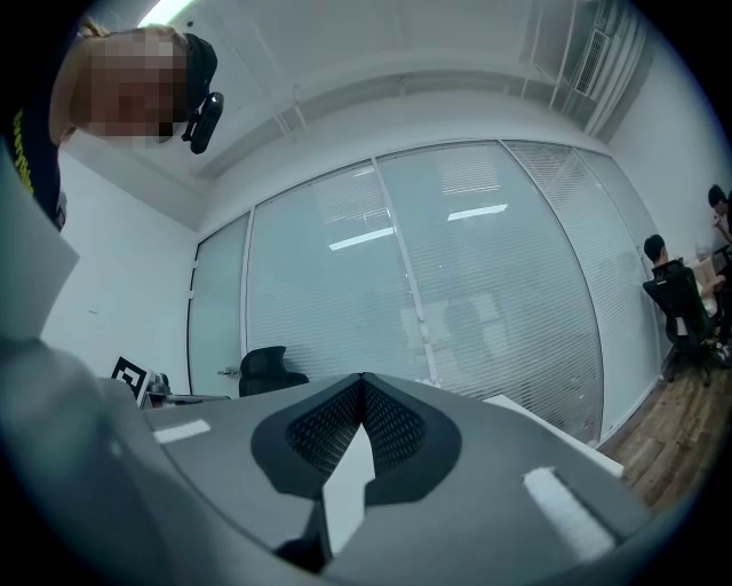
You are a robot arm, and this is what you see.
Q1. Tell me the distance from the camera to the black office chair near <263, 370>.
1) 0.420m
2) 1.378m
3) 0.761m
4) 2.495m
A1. 3

